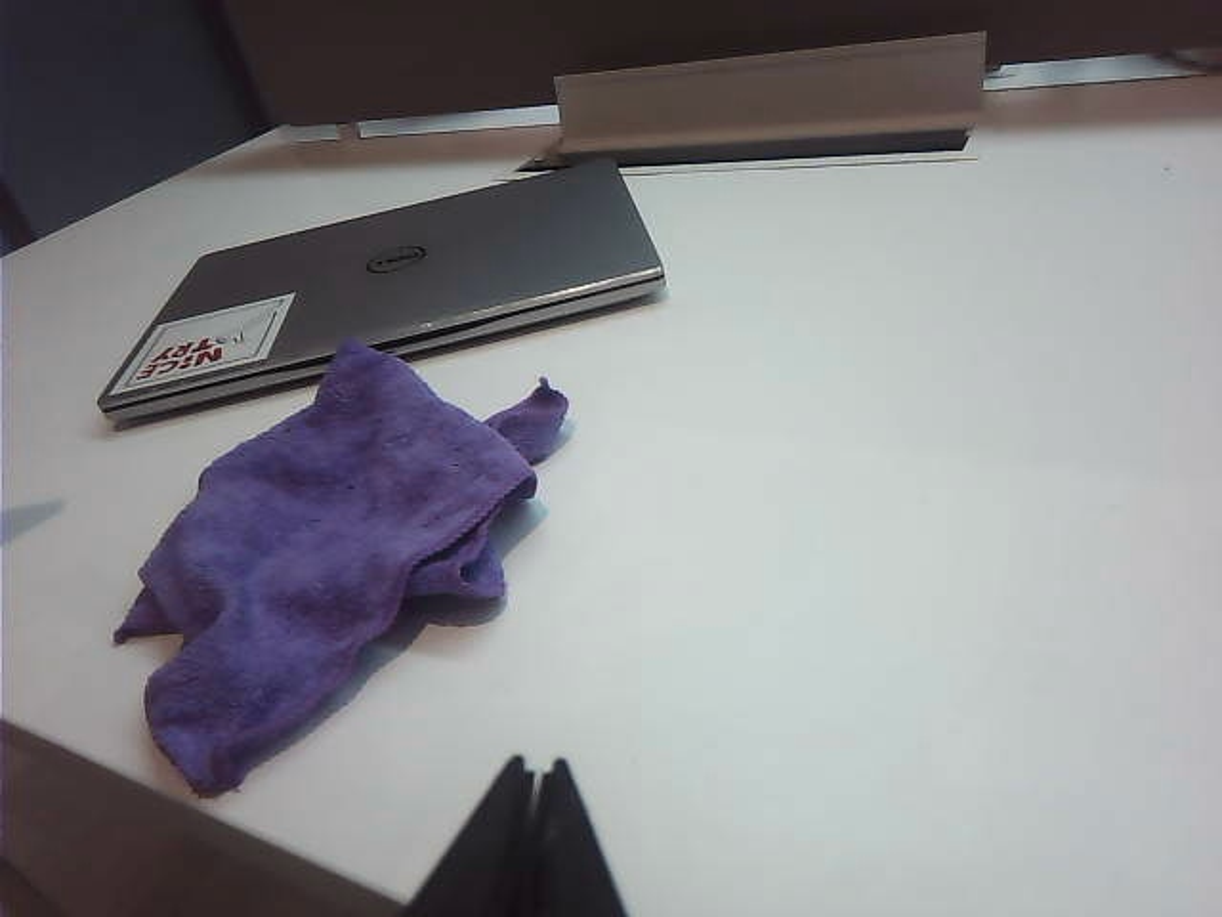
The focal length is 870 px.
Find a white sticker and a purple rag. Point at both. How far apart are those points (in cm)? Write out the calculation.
White sticker: pixel (210, 342), depth: about 51.8 cm
Purple rag: pixel (354, 511), depth: about 35.5 cm
Gap in the image plane: about 16.2 cm
Depth gap = 51.8 - 35.5 = 16.3 cm
Total distance = sqrt(gap in the image plane^2 + depth gap^2) = sqrt(16.2^2 + 16.3^2) = 23.0 cm
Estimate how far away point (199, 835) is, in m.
0.272
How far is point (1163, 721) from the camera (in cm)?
22.7
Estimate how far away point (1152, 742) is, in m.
0.222
